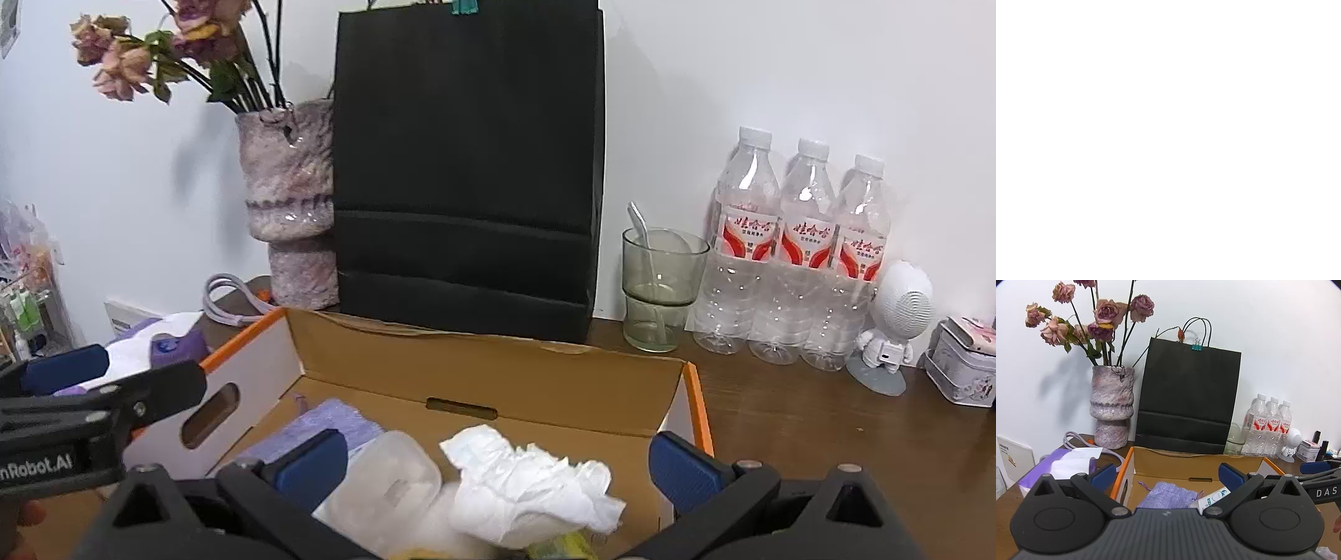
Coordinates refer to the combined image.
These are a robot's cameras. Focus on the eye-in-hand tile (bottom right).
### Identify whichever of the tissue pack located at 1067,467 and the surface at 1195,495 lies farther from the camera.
The surface at 1195,495.

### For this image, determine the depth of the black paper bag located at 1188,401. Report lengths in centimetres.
About 42.0 cm.

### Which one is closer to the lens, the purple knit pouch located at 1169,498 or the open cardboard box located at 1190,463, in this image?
The purple knit pouch.

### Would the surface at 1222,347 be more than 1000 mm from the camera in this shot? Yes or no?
No.

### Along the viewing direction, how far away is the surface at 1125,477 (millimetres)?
About 252 mm.

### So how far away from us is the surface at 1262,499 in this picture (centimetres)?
About 6.0 cm.

